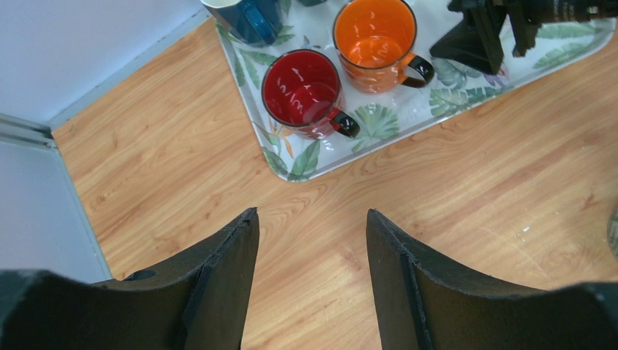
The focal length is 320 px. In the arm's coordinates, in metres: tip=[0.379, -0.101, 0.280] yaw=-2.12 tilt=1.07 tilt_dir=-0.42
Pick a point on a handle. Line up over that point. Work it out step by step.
Handle: at (419, 63)
Spot straight below the gripper: (358, 225)
Error right in the image ≈ 0.074 m
Error up in the image ≈ 0.171 m
Image right, in the arm's axes = (cos(yaw), sin(yaw)) = (cos(-2.12), sin(-2.12)) = (-0.522, -0.853)
Image up, in the arm's axes = (-sin(yaw), cos(yaw)) = (0.853, -0.522)
Move = error right * image right + error up * image up = 0.074 * (-0.522, -0.853) + 0.171 * (0.853, -0.522) = (0.107, -0.152) m
Target = tip + move = (0.379, -0.101) + (0.107, -0.152) = (0.486, -0.253) m
Length of the move = sqrt(0.107^2 + (-0.152)^2) = 0.186 m
Lined up before the move (within 0.02 m)? 0.186 >= 0.02, so no
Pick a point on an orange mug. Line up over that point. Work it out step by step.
Orange mug: at (374, 28)
Spot straight below the gripper: (358, 225)
Error right in the image ≈ 0.027 m
Error up in the image ≈ 0.229 m
Image right, in the arm's axes = (cos(yaw), sin(yaw)) = (cos(-2.12), sin(-2.12)) = (-0.522, -0.853)
Image up, in the arm's axes = (-sin(yaw), cos(yaw)) = (0.853, -0.522)
Move = error right * image right + error up * image up = 0.027 * (-0.522, -0.853) + 0.229 * (0.853, -0.522) = (0.181, -0.143) m
Target = tip + move = (0.379, -0.101) + (0.181, -0.143) = (0.560, -0.244) m
Length of the move = sqrt(0.181^2 + (-0.143)^2) = 0.231 m
Lined up before the move (within 0.02 m)? 0.231 >= 0.02, so no
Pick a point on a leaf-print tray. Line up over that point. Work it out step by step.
Leaf-print tray: at (396, 113)
Spot straight below the gripper: (358, 225)
Error right in the image ≈ 0.051 m
Error up in the image ≈ 0.143 m
Image right, in the arm's axes = (cos(yaw), sin(yaw)) = (cos(-2.12), sin(-2.12)) = (-0.522, -0.853)
Image up, in the arm's axes = (-sin(yaw), cos(yaw)) = (0.853, -0.522)
Move = error right * image right + error up * image up = 0.051 * (-0.522, -0.853) + 0.143 * (0.853, -0.522) = (0.095, -0.118) m
Target = tip + move = (0.379, -0.101) + (0.095, -0.118) = (0.474, -0.219) m
Length of the move = sqrt(0.095^2 + (-0.118)^2) = 0.151 m
Lined up before the move (within 0.02 m)? 0.151 >= 0.02, so no
